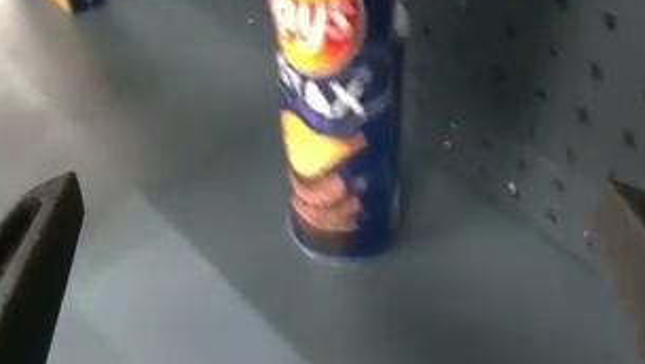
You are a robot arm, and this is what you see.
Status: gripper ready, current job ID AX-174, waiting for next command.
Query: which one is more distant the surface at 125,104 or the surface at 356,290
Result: the surface at 125,104
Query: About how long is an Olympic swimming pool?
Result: 50 metres
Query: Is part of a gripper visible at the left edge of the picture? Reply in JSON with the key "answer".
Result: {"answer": "yes"}
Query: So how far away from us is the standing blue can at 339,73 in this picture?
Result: approx. 28.5 centimetres
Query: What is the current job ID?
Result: AX-174
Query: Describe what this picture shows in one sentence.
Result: A slightly blurry view between two dark gripper fingers shows a blue Lay's chip can standing on a grey surface beside a panel dotted with small dark holes.
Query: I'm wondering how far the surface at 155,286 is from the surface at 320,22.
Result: approx. 19.1 centimetres
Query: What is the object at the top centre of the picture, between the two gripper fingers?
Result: A can of Lay's chips
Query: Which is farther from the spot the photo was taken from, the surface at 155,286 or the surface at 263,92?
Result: the surface at 263,92
